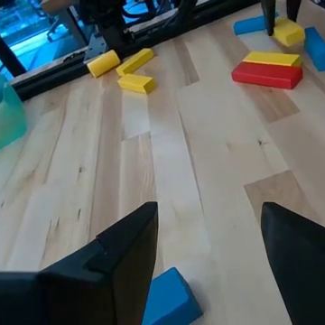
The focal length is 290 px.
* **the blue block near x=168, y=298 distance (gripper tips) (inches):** 4
